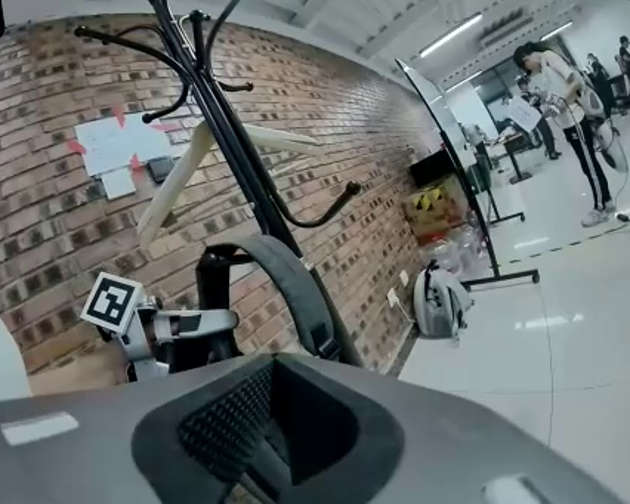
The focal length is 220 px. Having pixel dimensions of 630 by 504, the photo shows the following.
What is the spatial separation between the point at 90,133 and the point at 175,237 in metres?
0.47

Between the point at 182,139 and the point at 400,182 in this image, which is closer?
the point at 182,139

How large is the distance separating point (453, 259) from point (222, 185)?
1670 mm

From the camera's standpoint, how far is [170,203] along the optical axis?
0.34m

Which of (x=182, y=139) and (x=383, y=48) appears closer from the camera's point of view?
(x=182, y=139)

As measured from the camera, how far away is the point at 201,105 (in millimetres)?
303

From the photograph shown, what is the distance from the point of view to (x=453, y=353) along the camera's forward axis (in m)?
1.17

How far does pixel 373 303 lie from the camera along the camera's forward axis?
3.963 ft

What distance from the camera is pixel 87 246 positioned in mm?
426

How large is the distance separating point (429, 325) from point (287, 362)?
1523 mm

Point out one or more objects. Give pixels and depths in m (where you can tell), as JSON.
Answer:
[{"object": "rack", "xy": [229, 139], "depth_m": 0.312}, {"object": "strap", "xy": [292, 285]}]

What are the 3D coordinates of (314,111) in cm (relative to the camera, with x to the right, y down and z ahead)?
(1.7, -88.7, 127.8)

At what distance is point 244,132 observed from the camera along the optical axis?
0.32 metres

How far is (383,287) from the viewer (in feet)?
4.29

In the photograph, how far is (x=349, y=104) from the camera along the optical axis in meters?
1.66

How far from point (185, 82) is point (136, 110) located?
1.787 ft

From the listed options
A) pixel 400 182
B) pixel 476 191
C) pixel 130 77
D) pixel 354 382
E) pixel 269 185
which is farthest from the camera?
pixel 400 182

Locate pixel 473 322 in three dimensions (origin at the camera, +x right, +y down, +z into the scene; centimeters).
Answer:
(103.0, 45.1, 128.9)
